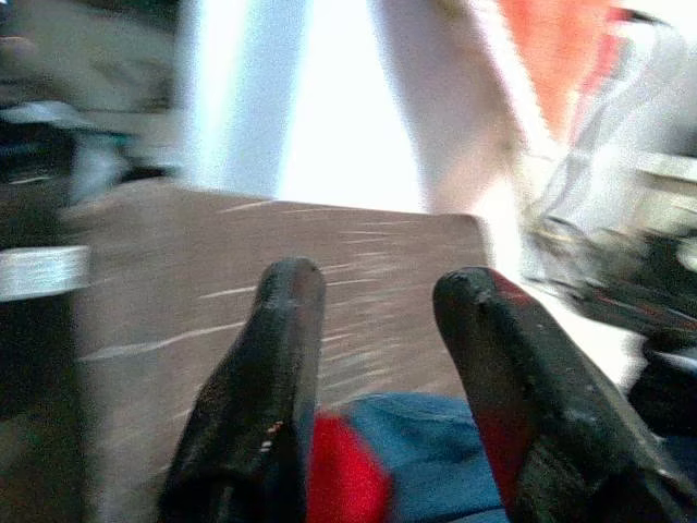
- From this vantage point, how far off is the point at x=127, y=454, in millimetres?
- 208 mm
- From this vantage point, how far off is the point at x=145, y=444, in millimetres?
- 213 mm
- From this vantage point, how far off is the point at x=392, y=71, in millimetres?
- 373 mm
- From this vantage point, how far off is the point at x=542, y=208, in millimetres?
- 586 mm
- From this vantage point, how far off is the point at x=136, y=489, in millimetres?
- 210 mm
- From this vantage point, how far off is the point at x=207, y=411, in millimetres?
- 60 mm
